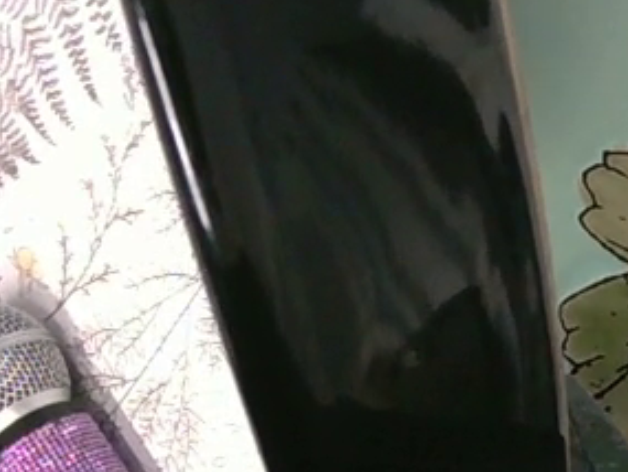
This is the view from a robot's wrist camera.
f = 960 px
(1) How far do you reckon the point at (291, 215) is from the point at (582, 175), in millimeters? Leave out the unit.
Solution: 167
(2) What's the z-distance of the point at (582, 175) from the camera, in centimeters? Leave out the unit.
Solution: 22.2
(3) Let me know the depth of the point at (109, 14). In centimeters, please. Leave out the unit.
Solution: 34.5
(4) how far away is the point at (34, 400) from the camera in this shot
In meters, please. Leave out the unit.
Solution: 0.355
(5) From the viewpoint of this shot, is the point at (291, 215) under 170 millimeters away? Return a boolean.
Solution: true
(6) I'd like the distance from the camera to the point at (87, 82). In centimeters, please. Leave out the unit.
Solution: 35.6
